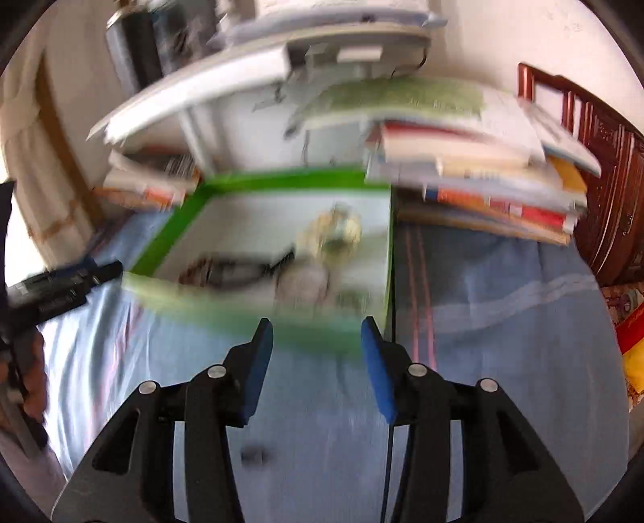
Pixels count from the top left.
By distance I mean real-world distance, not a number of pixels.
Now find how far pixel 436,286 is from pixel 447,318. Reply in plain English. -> Estimated: 3.9 cm.
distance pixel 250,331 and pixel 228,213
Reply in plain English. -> Straight line: 22.8 cm.
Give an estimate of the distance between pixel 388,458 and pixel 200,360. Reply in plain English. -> My estimate is 19.7 cm.
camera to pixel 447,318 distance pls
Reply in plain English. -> Approximately 21.0 cm.
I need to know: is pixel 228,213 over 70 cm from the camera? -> No
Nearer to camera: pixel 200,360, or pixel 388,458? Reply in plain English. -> Pretty sure it's pixel 388,458.
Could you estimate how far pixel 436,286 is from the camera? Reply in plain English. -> Around 23.7 cm.
